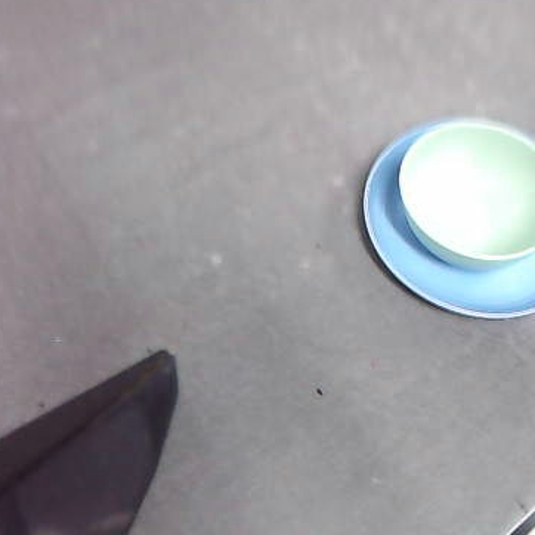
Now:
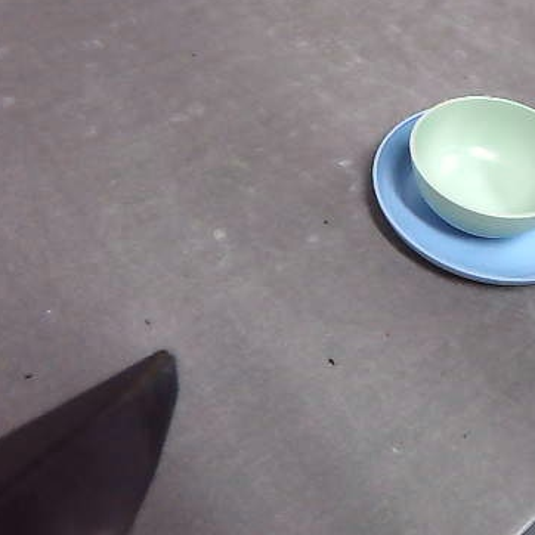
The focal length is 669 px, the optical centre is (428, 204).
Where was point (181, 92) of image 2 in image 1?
[179, 101]
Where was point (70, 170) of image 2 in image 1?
[73, 190]
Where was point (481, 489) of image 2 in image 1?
[450, 518]
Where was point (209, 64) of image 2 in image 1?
[206, 69]
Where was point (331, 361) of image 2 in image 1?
[319, 391]
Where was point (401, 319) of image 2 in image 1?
[385, 349]
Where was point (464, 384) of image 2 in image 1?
[441, 416]
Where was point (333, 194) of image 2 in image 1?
[326, 215]
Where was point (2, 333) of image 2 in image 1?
[15, 361]
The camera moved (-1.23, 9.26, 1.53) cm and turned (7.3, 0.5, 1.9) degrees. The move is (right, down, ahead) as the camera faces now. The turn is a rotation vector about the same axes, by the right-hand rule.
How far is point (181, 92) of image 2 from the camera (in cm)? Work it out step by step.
Match in image 1: (179, 101)
Lens distortion: small
Corrected for the turn = (179, 101) rotated by (-7.3, -0.5, -1.9) degrees = (173, 195)
Disparity in y = 195 − 92 = 103 px
Pixels from centre = 195 − 204 = -9 px
Depth = (focal length × move down − pixels from centre × move ahead) ÷ disparity = (669 × 9.26 − (-9) × 1.53) ÷ 103 = (6194.94 − (-13.77)) ÷ 103 = 6208.71 ÷ 103 = 60.3 cm
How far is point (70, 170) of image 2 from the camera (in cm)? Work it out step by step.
Match in image 1: (73, 190)
Lens distortion: small
Corrected for the turn = (73, 190) rotated by (-7.3, -0.5, -1.9) degrees = (64, 288)
Disparity in y = 288 − 170 = 118 px
Pixels from centre = 288 − 204 = 84 px
Depth = (focal length × move down − pixels from centre × move ahead) ÷ disparity = (669 × 9.26 − 84 × 1.53) ÷ 118 = (6194.94 − 128.52) ÷ 118 = 6066.42 ÷ 118 = 51.4 cm
